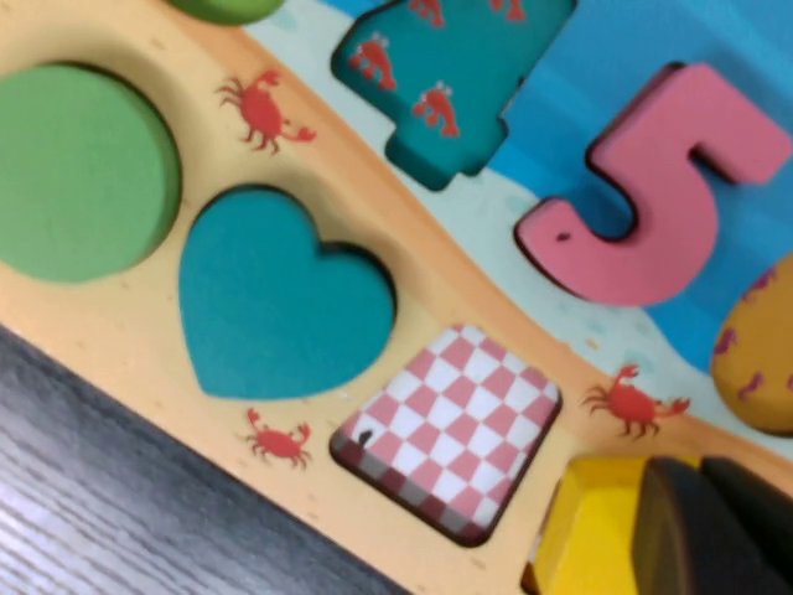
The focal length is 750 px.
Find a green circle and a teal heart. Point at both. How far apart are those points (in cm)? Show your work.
Green circle: pixel (78, 169), depth ≈ 11.6 cm
Teal heart: pixel (279, 301), depth ≈ 12.0 cm
Offset in the image plane ≈ 3.6 cm
Depth offset = 12.0 − 11.6 = 0.4 cm
Straight-line distance = √(offset in the image plane² + depth offset²) = √(3.6² + 0.4²) = 3.6 cm
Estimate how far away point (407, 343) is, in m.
0.128
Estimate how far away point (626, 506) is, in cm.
11.8
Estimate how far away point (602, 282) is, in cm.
12.0
